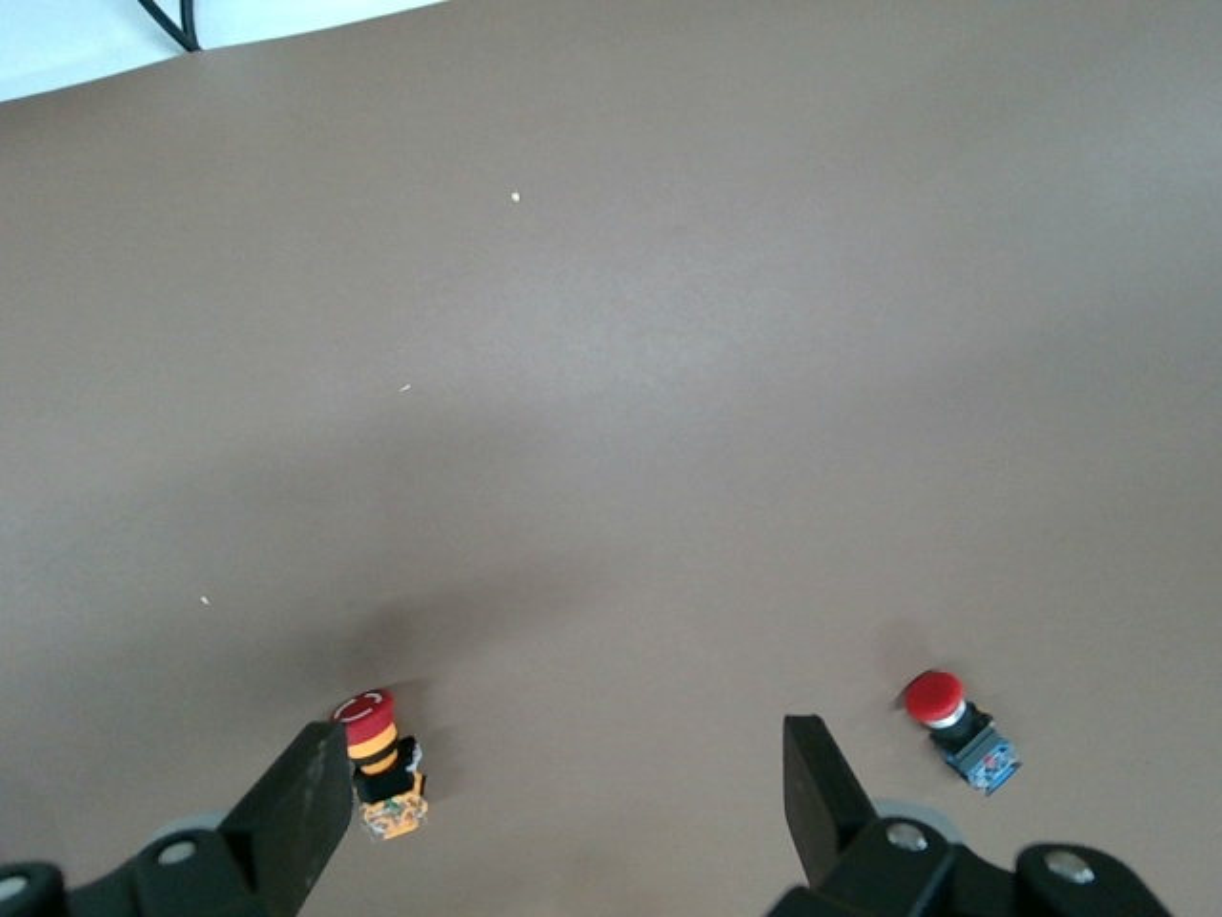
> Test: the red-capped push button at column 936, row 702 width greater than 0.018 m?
Yes.
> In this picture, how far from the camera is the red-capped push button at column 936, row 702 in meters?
0.468 m.
